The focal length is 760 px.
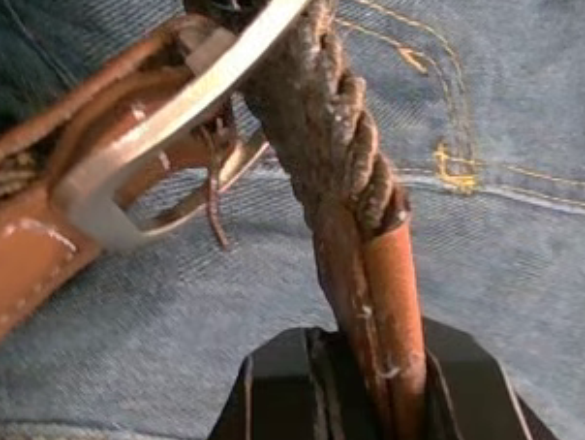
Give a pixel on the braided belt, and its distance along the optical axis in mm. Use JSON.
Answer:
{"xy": [339, 161], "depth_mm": 71}

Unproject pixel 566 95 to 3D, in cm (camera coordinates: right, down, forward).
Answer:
(9.0, -4.0, 25.2)

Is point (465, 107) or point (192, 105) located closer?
point (192, 105)

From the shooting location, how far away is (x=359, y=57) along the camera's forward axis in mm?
191

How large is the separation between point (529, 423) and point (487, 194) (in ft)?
0.521

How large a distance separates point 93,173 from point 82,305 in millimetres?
66

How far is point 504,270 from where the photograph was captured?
8.89 inches

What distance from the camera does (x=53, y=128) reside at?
7.9cm

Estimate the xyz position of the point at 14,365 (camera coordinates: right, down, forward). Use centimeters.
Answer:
(-4.7, 2.5, 12.7)

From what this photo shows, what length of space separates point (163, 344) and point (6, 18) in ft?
0.211

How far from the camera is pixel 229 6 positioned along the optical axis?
82 millimetres

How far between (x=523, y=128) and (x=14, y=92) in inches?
6.34

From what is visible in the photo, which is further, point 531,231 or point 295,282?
point 531,231

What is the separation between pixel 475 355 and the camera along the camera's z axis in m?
0.075

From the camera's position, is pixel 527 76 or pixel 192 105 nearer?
pixel 192 105

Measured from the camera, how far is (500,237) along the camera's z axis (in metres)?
0.225

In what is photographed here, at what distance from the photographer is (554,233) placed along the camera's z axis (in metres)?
0.243

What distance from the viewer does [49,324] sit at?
0.431 feet
